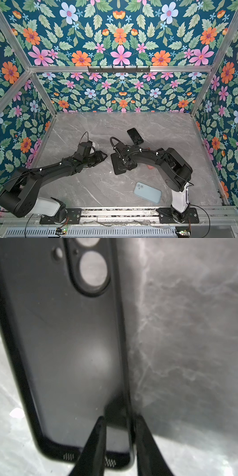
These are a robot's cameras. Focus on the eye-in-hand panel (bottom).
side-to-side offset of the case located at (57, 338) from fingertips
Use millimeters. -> 36 mm to the left
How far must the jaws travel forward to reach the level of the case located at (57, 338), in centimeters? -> 2.0 cm
